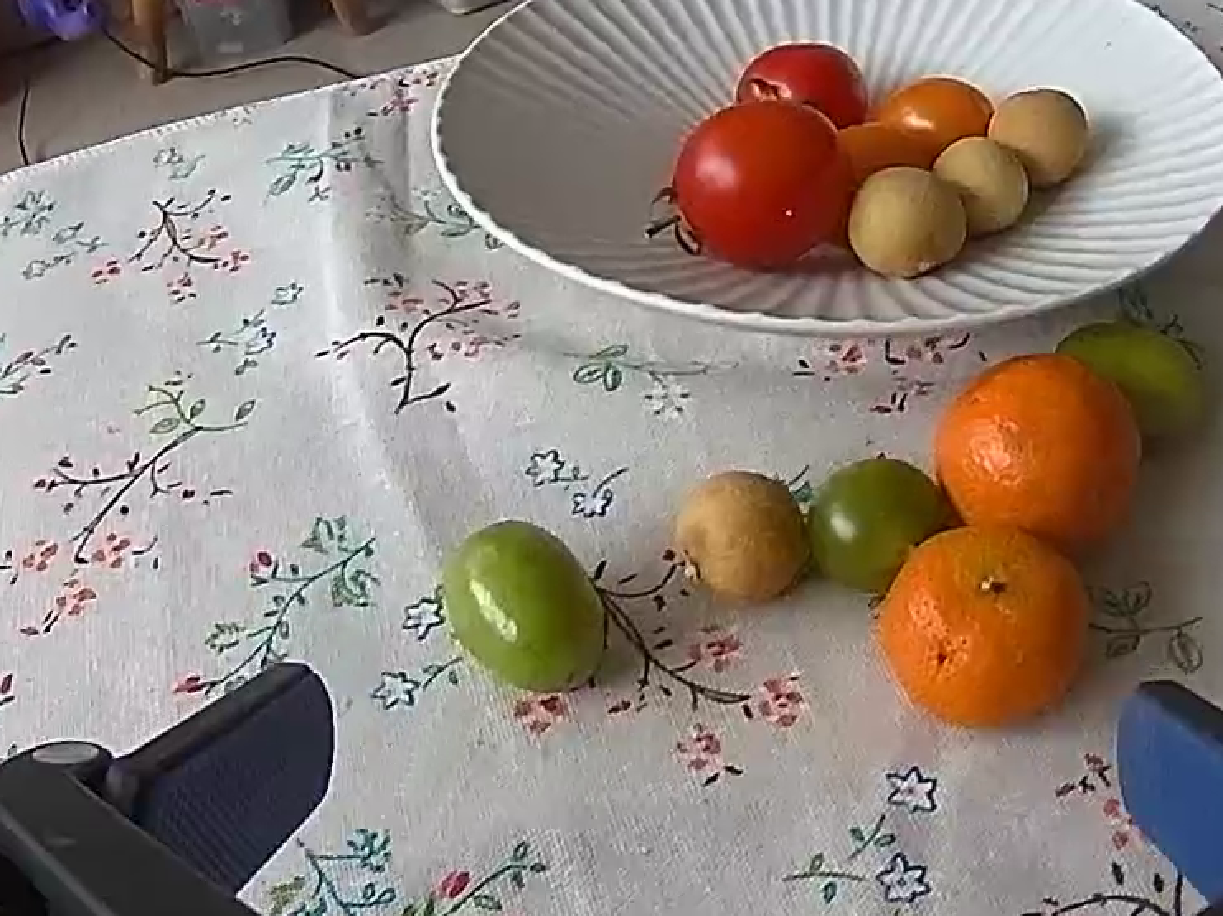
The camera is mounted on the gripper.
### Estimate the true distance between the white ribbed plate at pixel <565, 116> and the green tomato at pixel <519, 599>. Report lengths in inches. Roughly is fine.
6

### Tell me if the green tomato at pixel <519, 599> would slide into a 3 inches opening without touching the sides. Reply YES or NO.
YES

